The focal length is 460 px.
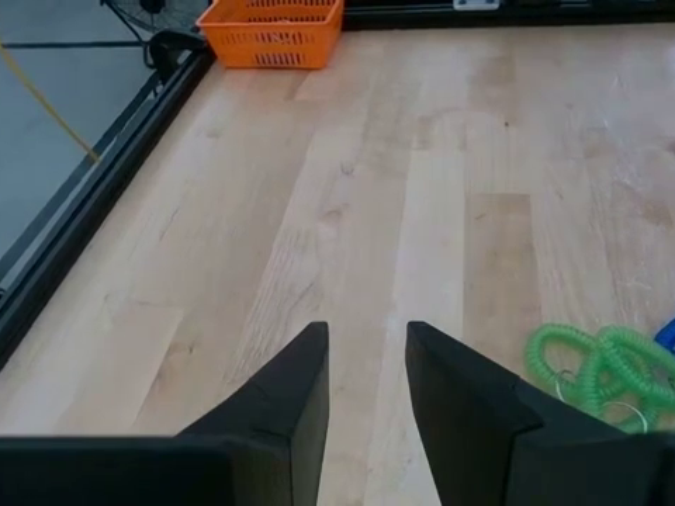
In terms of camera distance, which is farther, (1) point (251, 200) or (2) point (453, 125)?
(2) point (453, 125)

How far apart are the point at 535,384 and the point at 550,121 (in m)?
0.259

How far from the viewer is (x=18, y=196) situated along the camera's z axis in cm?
187.5

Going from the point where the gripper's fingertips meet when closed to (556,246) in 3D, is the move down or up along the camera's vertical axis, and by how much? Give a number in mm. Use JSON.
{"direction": "up", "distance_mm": 25}

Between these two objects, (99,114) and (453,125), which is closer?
(453,125)

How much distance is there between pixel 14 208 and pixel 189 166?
1.848 meters

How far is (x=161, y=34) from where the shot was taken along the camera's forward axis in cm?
53.7

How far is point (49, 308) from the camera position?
326 millimetres

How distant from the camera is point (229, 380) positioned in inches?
10.93

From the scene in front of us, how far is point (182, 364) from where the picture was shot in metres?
0.287

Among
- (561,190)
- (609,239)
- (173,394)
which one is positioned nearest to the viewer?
(173,394)

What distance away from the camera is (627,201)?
34.3cm

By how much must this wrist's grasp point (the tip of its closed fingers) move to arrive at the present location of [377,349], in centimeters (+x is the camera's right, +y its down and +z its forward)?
(1.9, 3.9, 17.3)

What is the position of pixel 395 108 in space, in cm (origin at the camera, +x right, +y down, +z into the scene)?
(5.7, -14.1, 45.0)

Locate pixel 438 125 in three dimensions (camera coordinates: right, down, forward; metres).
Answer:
(0.093, -0.118, 0.426)

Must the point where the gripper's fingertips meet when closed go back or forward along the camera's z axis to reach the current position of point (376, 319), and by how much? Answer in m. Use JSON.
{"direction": "forward", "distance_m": 0.187}

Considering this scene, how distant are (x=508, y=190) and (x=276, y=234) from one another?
0.185 metres

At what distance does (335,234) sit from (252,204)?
0.080 metres

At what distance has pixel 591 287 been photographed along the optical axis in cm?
29.8

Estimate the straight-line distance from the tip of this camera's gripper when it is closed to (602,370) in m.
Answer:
0.196

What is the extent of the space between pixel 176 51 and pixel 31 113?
2310mm

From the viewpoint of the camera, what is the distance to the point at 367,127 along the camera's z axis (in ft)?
1.422

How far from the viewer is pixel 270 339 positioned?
294 millimetres

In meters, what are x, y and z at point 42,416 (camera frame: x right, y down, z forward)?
(-0.182, 0.101, 0.271)

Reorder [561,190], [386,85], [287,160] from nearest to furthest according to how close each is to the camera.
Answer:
[561,190] → [287,160] → [386,85]

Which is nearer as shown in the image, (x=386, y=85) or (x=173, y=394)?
(x=173, y=394)

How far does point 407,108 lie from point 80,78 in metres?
2.689
